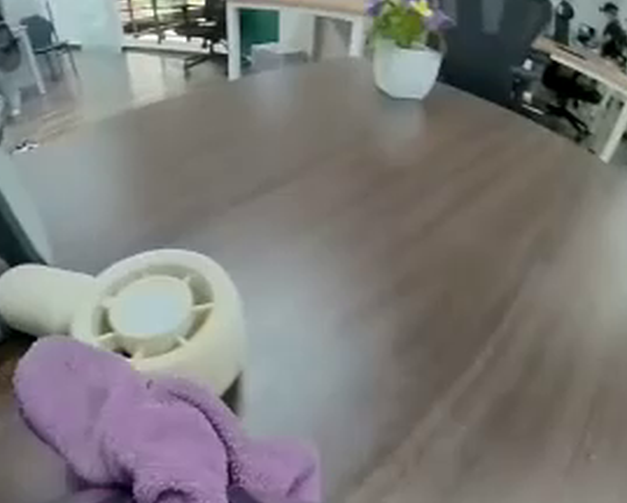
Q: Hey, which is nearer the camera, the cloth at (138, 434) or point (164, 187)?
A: the cloth at (138, 434)
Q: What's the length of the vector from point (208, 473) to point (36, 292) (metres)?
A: 0.137 m
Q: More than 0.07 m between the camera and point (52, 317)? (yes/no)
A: yes
